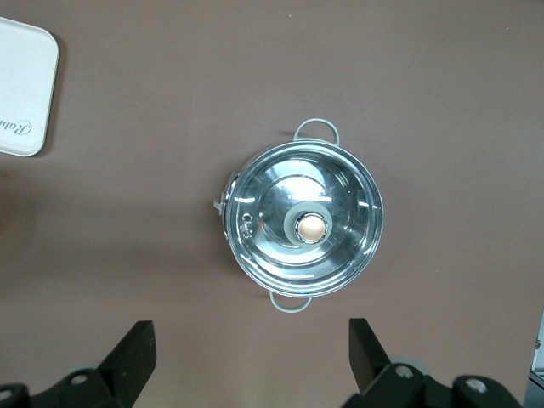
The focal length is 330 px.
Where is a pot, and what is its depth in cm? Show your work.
Location: (303, 218)
Edge pixels: (239, 263), (369, 172)
Apparent size = sqrt((369 - 239)^2 + (263 - 172)^2) = 159 px
Physical size ≈ 23.9 cm
Depth = focal length * physical size / apparent size = 330 * 23.9 / 159 = 49.6 cm
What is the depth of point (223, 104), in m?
0.596
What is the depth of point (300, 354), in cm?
66.9
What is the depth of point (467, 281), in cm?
67.4
